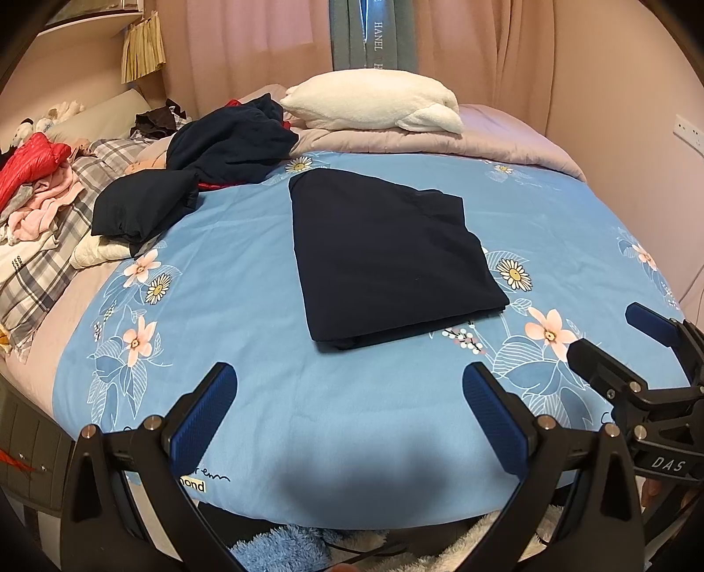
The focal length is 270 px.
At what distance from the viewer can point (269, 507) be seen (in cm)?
18.1

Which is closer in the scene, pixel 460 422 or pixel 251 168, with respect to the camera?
pixel 460 422

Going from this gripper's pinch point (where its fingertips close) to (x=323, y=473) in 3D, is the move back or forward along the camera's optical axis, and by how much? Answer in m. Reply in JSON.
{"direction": "forward", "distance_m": 0.075}

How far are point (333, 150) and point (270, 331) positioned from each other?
23.62 inches

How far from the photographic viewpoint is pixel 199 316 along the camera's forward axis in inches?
13.31

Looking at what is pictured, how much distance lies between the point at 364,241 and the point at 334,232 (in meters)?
0.048

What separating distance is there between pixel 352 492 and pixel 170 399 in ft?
0.764

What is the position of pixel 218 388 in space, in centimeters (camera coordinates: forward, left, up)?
(9.5, 5.4, -3.9)

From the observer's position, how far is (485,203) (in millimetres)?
491

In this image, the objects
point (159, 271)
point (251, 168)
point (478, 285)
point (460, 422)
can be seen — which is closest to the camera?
point (460, 422)

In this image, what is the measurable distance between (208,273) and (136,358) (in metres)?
0.184

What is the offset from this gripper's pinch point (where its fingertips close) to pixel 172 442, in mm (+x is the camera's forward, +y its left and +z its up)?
(-71, 55, -12)

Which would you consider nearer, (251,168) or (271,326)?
(271,326)

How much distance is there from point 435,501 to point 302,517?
4.74 inches

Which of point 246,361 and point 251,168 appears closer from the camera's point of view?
point 246,361

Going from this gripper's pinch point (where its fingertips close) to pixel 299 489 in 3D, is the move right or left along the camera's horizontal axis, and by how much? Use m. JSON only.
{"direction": "left", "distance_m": 0.047}

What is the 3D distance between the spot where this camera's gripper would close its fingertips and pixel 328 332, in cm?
14.9

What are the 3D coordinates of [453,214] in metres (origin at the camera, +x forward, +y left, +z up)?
(0.378, -0.156, 0.117)

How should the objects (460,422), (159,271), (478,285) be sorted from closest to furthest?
(460,422), (478,285), (159,271)

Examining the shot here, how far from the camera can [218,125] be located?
0.534 m

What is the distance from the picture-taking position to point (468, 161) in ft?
2.130

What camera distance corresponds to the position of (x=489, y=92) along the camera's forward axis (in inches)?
40.02

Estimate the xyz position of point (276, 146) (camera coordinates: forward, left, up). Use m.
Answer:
(0.584, 0.188, 0.361)

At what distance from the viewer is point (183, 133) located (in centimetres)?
53.7

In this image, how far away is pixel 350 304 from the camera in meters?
0.294

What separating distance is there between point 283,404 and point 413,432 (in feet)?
0.436

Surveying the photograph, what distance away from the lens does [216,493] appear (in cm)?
18.6
